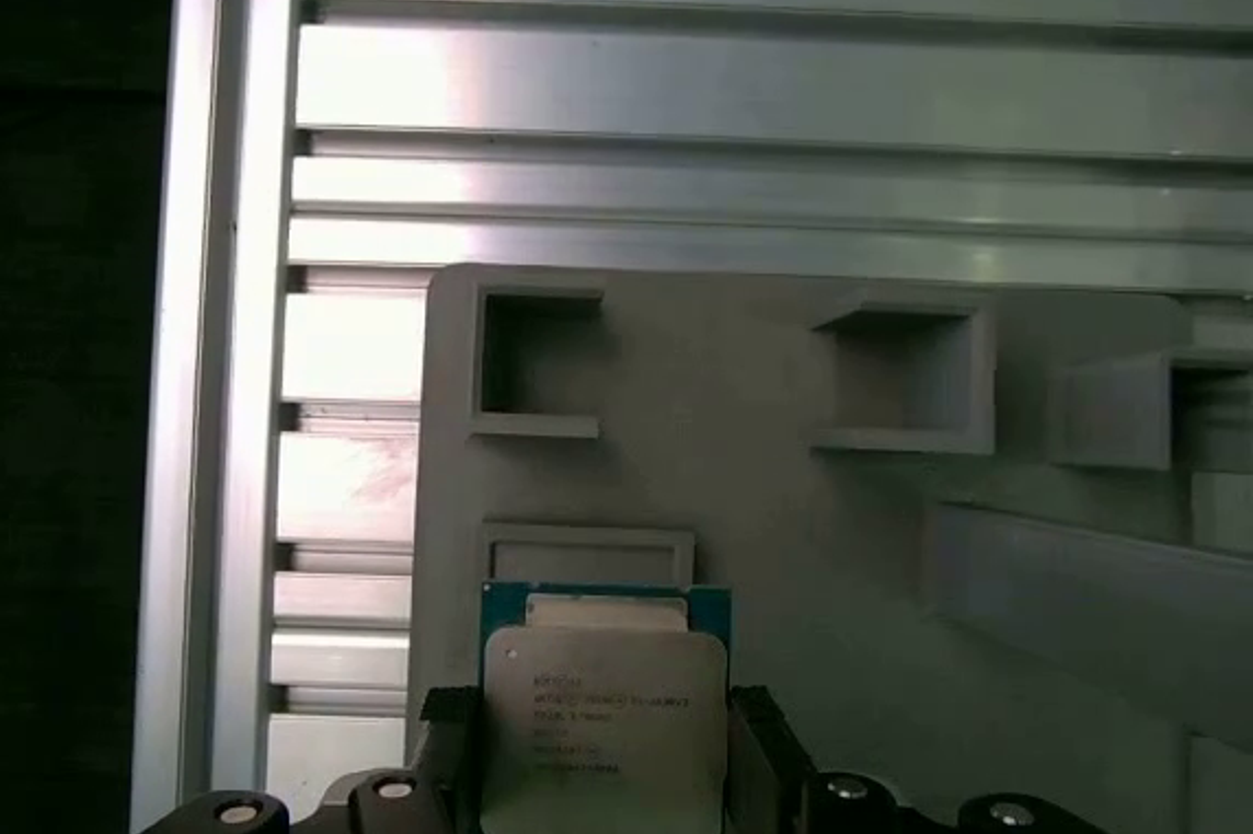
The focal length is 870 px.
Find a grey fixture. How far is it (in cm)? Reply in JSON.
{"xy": [794, 502], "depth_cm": 24.1}
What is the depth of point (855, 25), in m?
0.257
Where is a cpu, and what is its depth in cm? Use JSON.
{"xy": [603, 712], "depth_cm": 14.9}
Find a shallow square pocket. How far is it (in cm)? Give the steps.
Location: (583, 559)
Edges: (482, 550), (692, 557)
Size in the image = √((692 − 482)² + (557 − 550)²) = 210 px
Actual size ≈ 5.5 cm
Depth = focal length × actual size ÷ size in the image = 870 × 5.5 ÷ 210 = 22.8 cm
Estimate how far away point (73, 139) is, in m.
1.089
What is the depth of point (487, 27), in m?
0.256
